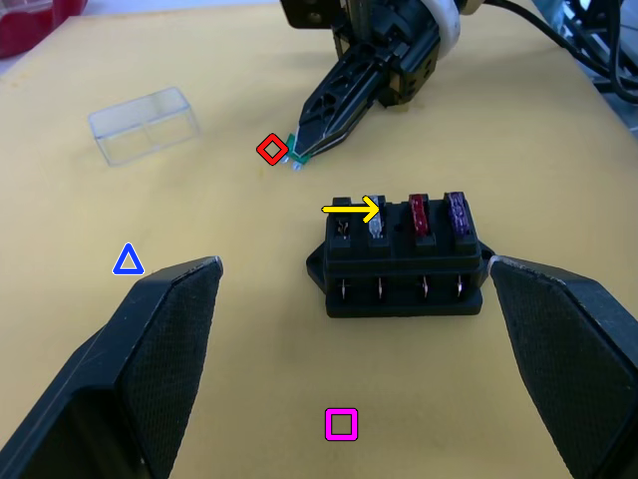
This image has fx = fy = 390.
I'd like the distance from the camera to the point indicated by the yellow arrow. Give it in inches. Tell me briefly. 6.3in, roughly.
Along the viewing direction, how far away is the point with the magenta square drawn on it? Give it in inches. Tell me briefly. I'd estimate 5.4in.
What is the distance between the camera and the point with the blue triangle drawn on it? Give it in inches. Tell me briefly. 7.5in or so.
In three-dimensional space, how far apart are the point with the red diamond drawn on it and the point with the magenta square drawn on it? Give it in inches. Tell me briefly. They're about 6.4in apart.
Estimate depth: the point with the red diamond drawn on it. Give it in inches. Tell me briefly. 9.5in or so.
